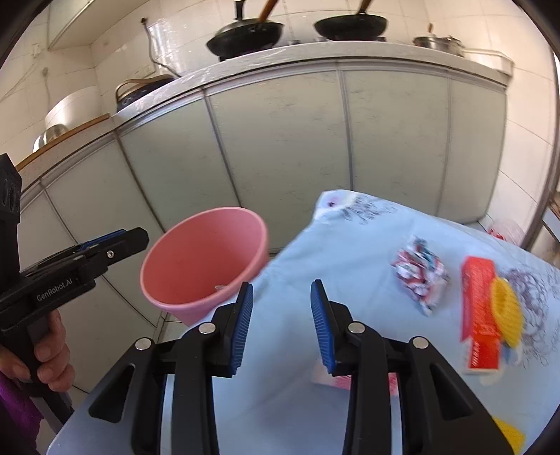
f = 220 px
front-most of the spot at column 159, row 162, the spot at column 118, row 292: The spot at column 118, row 292
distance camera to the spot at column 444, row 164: 625 millimeters
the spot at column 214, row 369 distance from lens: 62 millimeters
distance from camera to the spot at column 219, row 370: 62 millimeters
